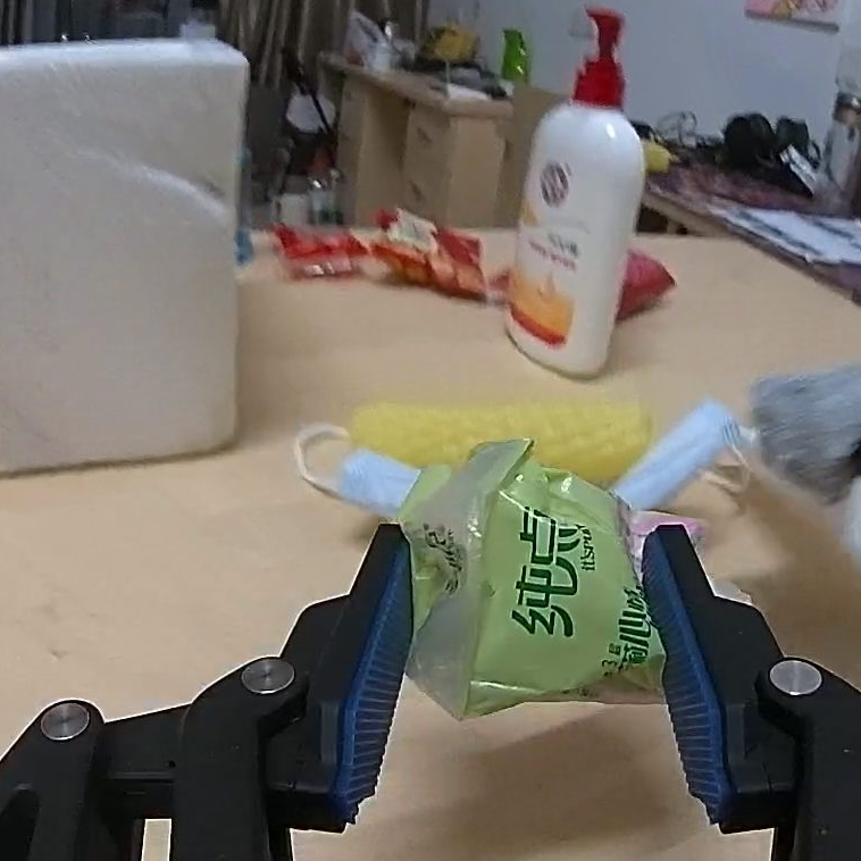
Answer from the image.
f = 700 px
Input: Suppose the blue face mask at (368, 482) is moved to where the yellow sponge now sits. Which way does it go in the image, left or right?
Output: Right
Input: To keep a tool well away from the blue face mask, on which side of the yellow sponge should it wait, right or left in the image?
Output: Right
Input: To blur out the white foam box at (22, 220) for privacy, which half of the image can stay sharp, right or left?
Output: Right
